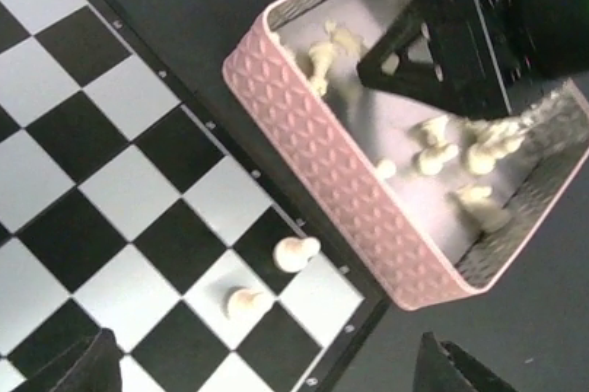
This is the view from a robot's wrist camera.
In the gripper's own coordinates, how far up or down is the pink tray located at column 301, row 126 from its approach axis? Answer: down by 0.028 m
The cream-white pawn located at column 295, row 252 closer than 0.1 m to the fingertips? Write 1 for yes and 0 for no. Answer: 0
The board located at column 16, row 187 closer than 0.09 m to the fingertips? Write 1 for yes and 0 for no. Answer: 0
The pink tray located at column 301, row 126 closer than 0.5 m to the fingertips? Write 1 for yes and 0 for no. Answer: 1
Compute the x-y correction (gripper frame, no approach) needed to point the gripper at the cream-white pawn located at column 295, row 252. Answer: right by 0.011 m; down by 0.072 m
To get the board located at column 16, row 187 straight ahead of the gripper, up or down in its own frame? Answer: down
